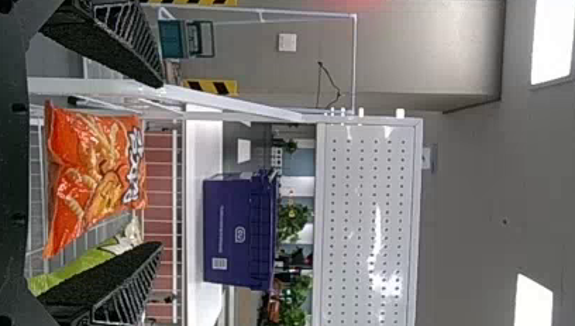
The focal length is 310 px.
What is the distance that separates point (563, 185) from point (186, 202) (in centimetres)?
197.7

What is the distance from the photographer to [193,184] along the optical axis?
1.285 meters

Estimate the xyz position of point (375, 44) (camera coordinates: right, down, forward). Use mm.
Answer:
(632, -851, 2192)

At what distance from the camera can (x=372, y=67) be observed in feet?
7.216

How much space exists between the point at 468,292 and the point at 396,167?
2.620 m

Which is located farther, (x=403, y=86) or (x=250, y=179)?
(x=403, y=86)

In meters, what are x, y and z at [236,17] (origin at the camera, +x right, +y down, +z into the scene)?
(-0.382, -1.077, 2.253)

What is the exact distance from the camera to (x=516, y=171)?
6.669 ft

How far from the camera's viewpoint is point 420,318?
343.7cm

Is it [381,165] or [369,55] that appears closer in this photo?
[381,165]

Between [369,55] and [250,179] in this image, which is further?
[369,55]

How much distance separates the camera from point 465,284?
2.592 metres

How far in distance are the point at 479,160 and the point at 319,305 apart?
239.6 cm

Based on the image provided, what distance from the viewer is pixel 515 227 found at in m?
2.028

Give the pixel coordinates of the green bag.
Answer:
[73,267]

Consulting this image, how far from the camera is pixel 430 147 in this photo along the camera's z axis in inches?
128.69

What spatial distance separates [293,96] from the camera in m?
2.363

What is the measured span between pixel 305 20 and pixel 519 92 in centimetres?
151.5
